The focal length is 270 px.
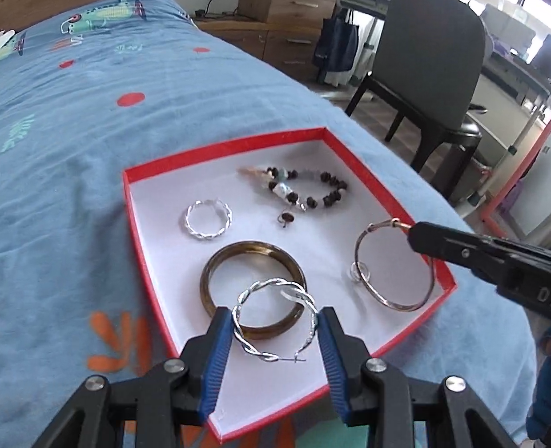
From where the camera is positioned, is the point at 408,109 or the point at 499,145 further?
the point at 499,145

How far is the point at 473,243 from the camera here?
0.384 feet

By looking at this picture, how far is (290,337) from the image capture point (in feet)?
0.58

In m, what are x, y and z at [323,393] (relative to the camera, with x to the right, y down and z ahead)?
(0.026, 0.091, 0.126)

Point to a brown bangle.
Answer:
[213,272]

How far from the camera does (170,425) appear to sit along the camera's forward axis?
0.05 meters

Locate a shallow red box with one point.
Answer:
(133, 210)

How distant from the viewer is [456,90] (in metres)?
0.64

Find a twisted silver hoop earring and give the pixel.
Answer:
(275, 321)

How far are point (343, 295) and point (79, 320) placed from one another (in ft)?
0.66

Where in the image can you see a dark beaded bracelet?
[324,192]

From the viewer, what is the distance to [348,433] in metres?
0.13

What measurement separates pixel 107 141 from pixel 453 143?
1011 millimetres

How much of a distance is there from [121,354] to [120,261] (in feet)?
0.23

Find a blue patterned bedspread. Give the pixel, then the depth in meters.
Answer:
[58, 130], 0.274 meters

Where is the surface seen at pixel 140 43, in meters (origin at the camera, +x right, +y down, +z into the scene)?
(-0.363, -0.498, 0.557)

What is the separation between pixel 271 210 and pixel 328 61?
150.3 centimetres

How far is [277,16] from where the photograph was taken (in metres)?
1.25

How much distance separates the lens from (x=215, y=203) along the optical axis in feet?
0.77

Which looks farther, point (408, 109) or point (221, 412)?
point (408, 109)

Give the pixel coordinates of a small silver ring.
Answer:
(357, 267)

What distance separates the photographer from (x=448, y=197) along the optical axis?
1.15 m

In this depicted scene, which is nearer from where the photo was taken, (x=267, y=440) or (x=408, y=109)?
(x=267, y=440)
